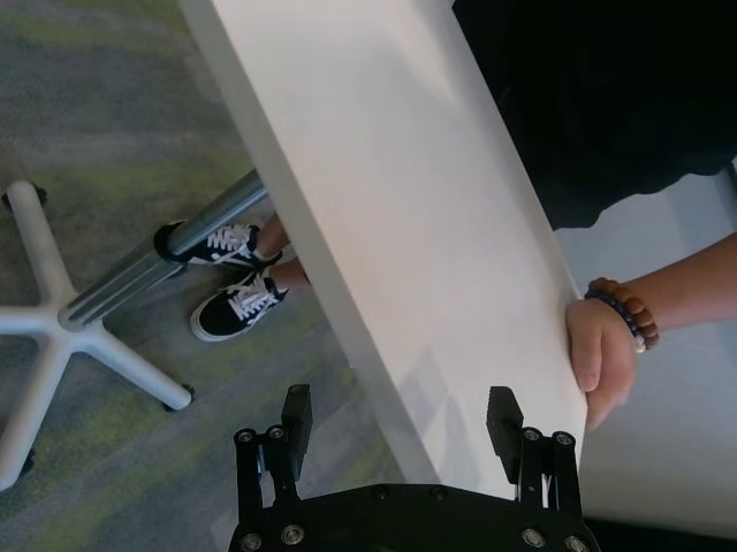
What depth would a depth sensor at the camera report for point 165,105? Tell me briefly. I'd estimate 43.8 in.
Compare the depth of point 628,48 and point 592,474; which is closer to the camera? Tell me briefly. Point 628,48 is nearer.
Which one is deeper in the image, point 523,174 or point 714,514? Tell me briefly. Point 714,514 is the more distant one.
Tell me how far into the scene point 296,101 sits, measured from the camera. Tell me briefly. Estimated at 7.2 in.
